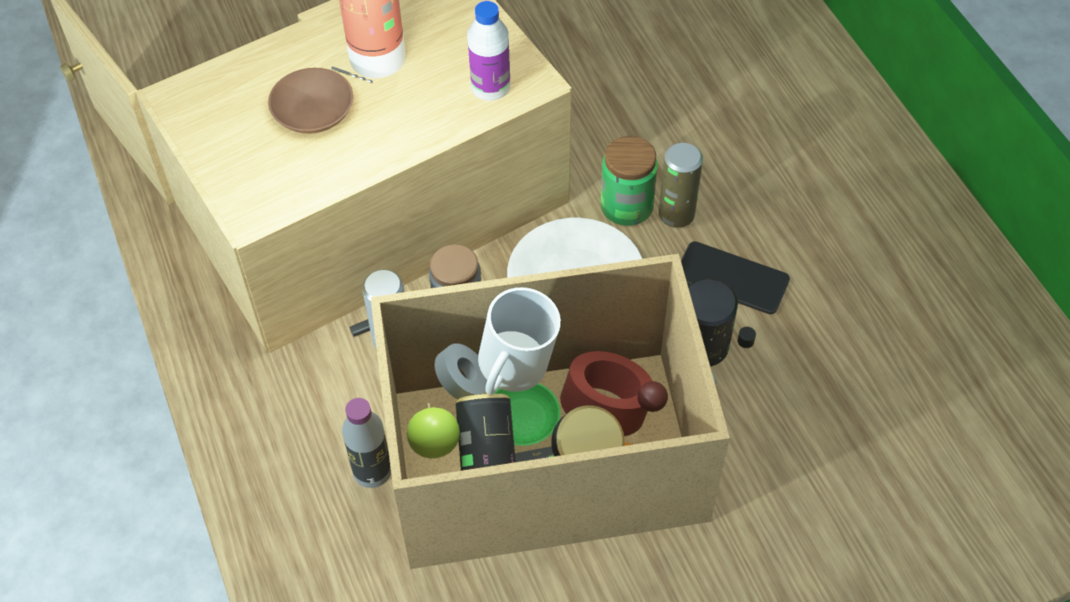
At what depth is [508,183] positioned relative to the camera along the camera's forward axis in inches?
74.58

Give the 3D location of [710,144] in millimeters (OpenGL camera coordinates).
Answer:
(266, 237, -2076)

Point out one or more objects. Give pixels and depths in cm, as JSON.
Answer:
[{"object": "can", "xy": [586, 431], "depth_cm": 165.1}]

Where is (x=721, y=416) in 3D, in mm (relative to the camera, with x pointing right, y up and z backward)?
(212, -131, -1561)

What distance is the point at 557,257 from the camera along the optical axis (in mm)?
1954

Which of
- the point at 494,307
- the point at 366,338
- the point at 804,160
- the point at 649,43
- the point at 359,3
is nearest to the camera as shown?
the point at 494,307

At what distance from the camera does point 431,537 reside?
5.349 feet

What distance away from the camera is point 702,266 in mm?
1939

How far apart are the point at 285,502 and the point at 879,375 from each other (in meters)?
0.80

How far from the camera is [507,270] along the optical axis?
1921 mm

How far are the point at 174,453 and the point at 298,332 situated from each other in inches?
37.27

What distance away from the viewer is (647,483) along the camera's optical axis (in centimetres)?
160.7

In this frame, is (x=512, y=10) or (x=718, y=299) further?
(x=512, y=10)

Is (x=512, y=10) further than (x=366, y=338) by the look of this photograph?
Yes

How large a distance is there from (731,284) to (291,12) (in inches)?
34.22

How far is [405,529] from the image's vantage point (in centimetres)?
160.2

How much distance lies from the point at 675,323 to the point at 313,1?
918mm

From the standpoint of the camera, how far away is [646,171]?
1.90 meters
